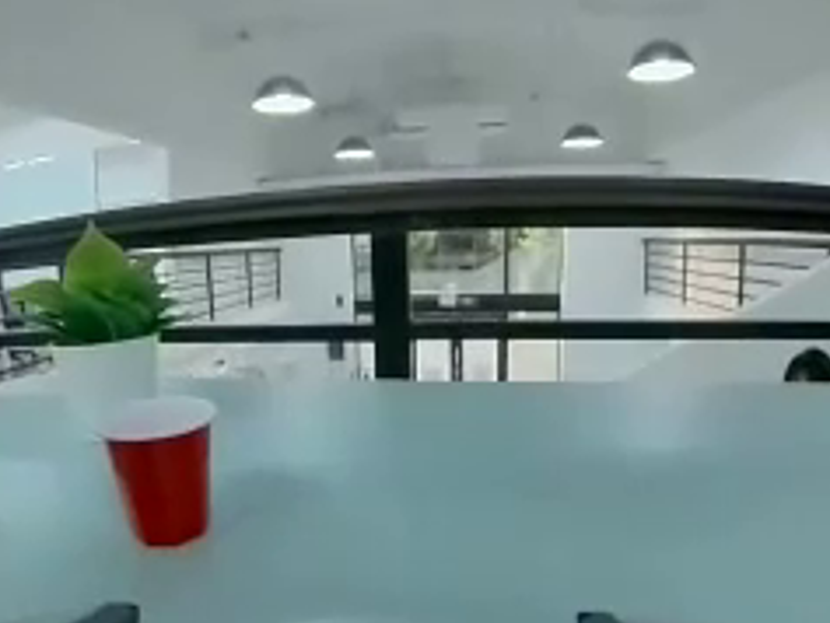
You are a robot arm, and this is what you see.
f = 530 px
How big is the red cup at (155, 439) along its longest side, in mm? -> It's 98 millimeters long.
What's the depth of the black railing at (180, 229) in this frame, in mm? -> Maybe 886 millimeters.
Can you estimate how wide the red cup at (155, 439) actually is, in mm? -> Around 55 millimeters, I'd say.
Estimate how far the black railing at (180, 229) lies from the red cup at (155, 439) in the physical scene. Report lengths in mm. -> The distance is about 675 millimeters.
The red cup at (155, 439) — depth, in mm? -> The camera is 298 millimeters from the red cup at (155, 439).
